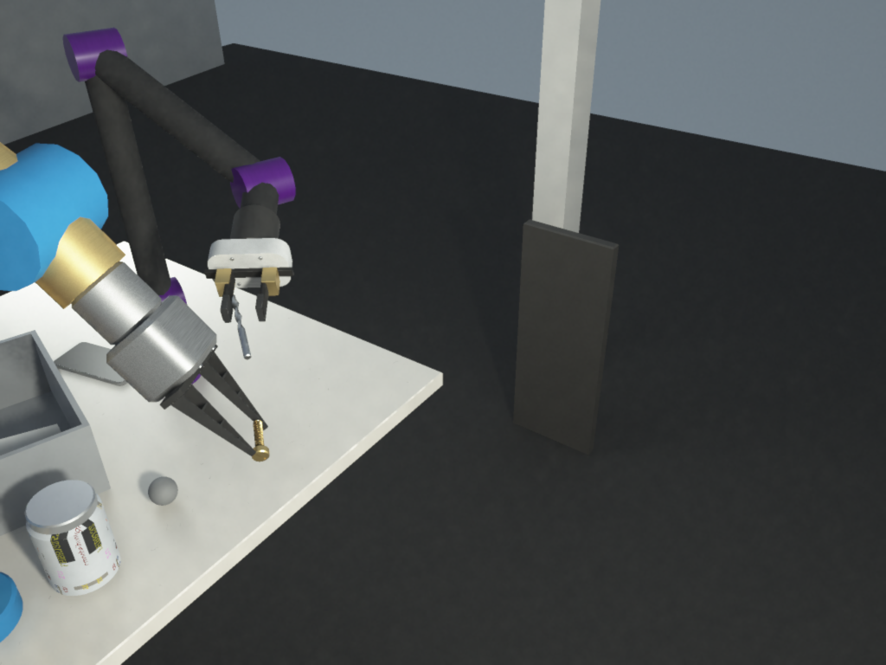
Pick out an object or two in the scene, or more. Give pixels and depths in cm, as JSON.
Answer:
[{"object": "phone", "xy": [89, 363], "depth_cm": 140.1}, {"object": "ball", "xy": [163, 491], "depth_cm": 110.1}]

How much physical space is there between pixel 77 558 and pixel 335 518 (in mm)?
1328

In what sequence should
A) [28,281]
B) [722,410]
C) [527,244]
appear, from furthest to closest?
[722,410] > [527,244] > [28,281]

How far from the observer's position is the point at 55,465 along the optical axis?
108.3 centimetres

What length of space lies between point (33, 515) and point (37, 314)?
731 mm

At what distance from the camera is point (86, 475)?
1120mm

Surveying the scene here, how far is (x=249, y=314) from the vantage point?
60.88 inches

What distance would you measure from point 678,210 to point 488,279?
3.887 ft

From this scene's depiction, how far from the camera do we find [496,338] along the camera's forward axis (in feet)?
9.861

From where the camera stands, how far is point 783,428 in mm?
2561

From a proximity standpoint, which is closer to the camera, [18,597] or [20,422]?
[18,597]

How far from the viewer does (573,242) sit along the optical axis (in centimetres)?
212.7

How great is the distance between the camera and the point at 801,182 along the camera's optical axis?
422.1cm

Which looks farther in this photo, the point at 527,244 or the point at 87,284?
the point at 527,244

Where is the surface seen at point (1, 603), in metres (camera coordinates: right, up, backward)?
(-0.527, -0.323, -0.946)

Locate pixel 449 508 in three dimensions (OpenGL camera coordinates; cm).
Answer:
(1.9, -50.7, -228.1)

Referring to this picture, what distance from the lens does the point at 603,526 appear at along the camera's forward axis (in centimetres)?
222.1

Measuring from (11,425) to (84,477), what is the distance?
0.245 m
